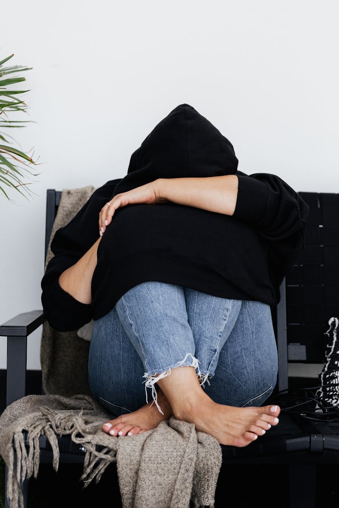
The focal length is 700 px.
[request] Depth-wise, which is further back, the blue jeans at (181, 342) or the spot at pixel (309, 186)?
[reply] Of the two, the blue jeans at (181, 342) and the spot at pixel (309, 186), the farther is the spot at pixel (309, 186).
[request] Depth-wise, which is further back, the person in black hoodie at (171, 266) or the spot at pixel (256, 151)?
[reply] Of the two, the person in black hoodie at (171, 266) and the spot at pixel (256, 151), the farther is the spot at pixel (256, 151).
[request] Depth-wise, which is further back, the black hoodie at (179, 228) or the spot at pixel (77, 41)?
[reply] Of the two, the black hoodie at (179, 228) and the spot at pixel (77, 41), the farther is the spot at pixel (77, 41).
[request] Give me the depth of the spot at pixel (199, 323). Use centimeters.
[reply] The camera is separated from the spot at pixel (199, 323) by 158.8 centimeters.
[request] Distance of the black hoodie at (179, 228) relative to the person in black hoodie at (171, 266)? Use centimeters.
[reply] The direct distance between the person in black hoodie at (171, 266) and the black hoodie at (179, 228) works out to 9.8 centimeters.
